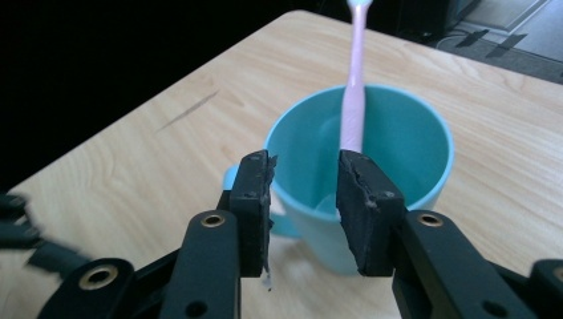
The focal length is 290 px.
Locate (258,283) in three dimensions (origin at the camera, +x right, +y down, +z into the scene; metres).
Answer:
(-0.016, 0.089, 0.206)

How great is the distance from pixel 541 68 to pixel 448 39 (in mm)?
387

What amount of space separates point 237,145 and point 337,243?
183 mm

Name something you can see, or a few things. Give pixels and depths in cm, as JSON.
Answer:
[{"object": "teal cup", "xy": [399, 142], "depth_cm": 16.6}, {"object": "pink toothbrush", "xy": [355, 100], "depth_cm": 16.2}]

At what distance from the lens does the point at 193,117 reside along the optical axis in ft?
1.130

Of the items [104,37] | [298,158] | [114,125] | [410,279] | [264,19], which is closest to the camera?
[410,279]

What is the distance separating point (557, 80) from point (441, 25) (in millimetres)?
478

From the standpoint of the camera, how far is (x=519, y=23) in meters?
1.316

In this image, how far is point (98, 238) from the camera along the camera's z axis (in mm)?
263

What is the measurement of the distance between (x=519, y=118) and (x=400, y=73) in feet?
0.379

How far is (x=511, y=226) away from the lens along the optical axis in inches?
7.55

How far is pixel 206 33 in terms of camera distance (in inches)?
32.18

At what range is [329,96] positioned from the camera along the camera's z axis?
0.550 ft

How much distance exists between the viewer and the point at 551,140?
0.735 feet

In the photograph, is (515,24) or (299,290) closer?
(299,290)

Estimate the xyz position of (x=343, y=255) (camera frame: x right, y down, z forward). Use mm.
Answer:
(34, 52, 157)

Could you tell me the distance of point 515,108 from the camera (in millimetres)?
250

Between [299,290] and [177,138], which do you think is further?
[177,138]
